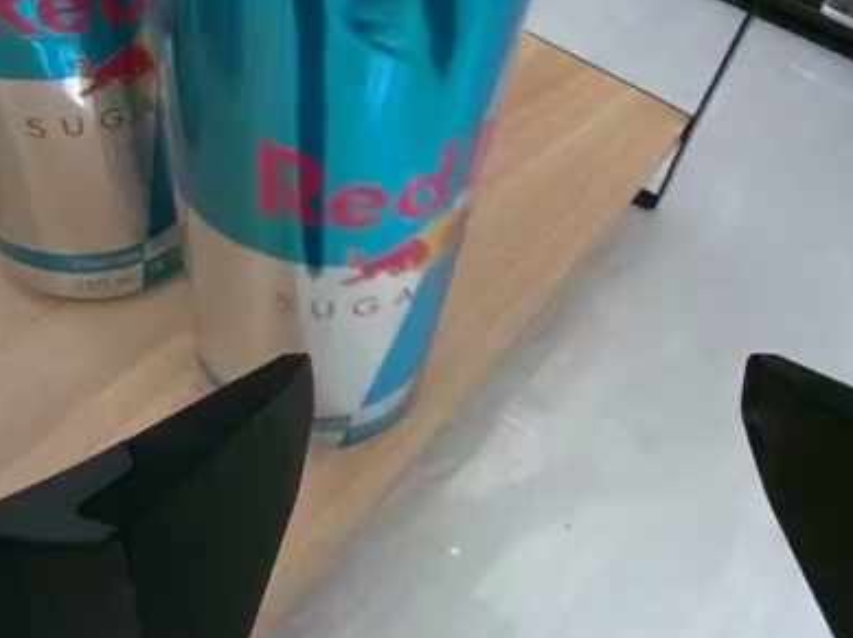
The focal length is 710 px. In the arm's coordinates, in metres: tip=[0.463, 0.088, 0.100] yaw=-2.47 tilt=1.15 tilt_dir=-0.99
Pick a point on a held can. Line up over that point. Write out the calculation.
Held can: at (332, 198)
Going straight down, the gripper lands at: (423, 609)
Error right in the image ≈ -0.033 m
Error up in the image ≈ 0.015 m
Image right, in the arm's axes = (cos(yaw), sin(yaw)) = (cos(-2.47), sin(-2.47)) = (-0.783, -0.622)
Image up, in the arm's axes = (-sin(yaw), cos(yaw)) = (0.622, -0.783)
Move = error right * image right + error up * image up = -0.033 * (-0.783, -0.622) + 0.015 * (0.622, -0.783) = (0.035, 0.009) m
Target = tip + move = (0.463, 0.088) + (0.035, 0.009) = (0.498, 0.097) m
Length of the move = sqrt(0.035^2 + 0.009^2) = 0.036 m
Lined up before the move (within 0.02 m)? 0.036 >= 0.02, so no
